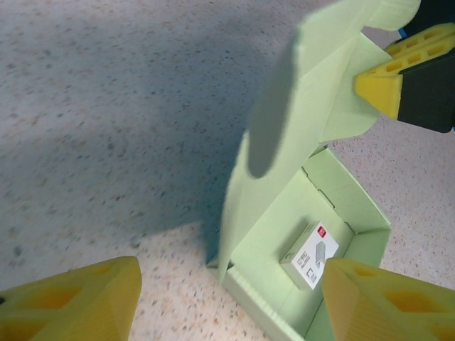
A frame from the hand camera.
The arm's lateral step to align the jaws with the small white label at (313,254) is seven centimetres to the right.
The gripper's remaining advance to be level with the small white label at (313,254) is eleven centimetres.
